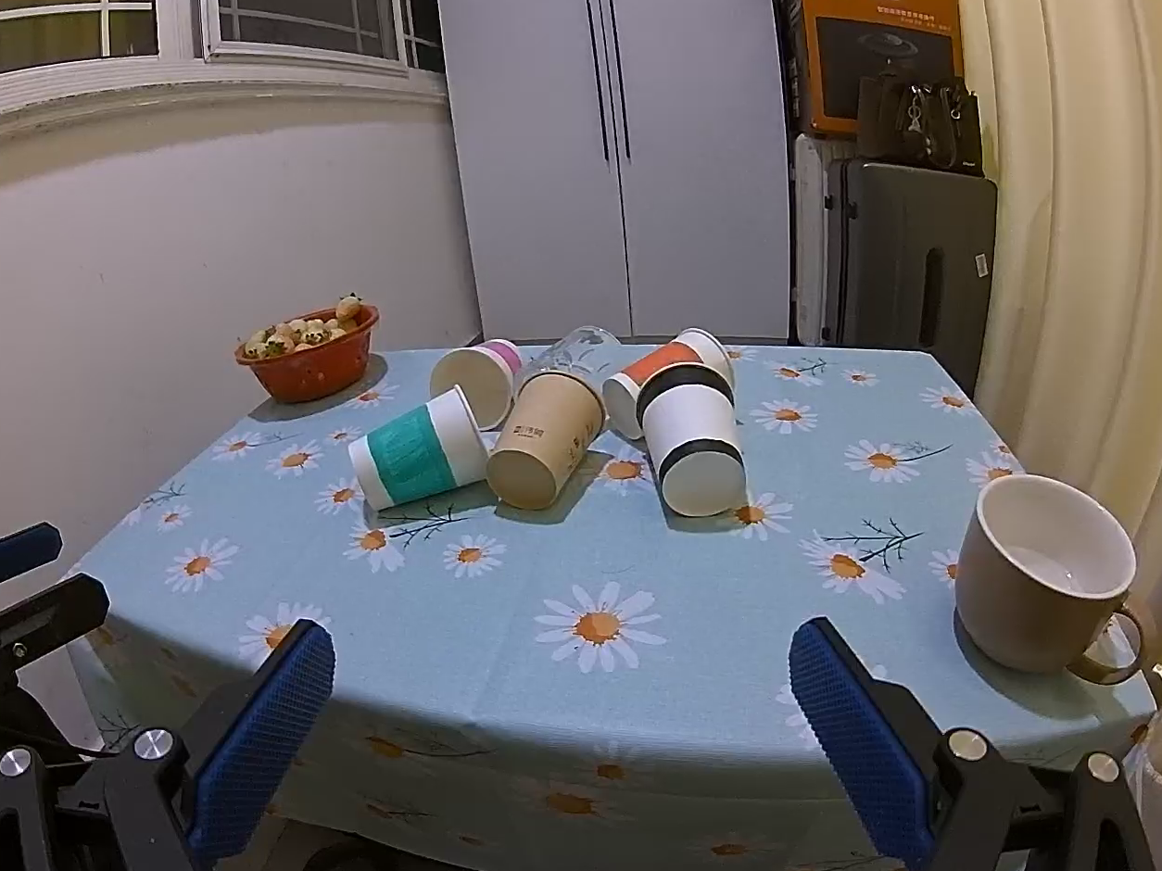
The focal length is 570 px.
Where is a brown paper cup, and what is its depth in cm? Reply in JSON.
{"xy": [547, 441], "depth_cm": 36.6}
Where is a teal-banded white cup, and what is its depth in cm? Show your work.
Pixel: (417, 450)
Endpoints: (357, 478), (480, 429)
Span in the image = sqrt((480 - 357)^2 + (478 - 429)^2) = 132 px
Physical span: about 9.2 cm
Depth = focal length * physical span / span in the image = 570 * 9.2 / 132 = 39.7 cm
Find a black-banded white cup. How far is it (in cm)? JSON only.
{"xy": [692, 439], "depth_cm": 33.6}
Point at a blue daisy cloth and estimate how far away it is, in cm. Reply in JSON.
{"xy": [704, 689], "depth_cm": 24.3}
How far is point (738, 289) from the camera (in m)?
1.622
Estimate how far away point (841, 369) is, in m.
0.537
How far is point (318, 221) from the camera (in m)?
1.065
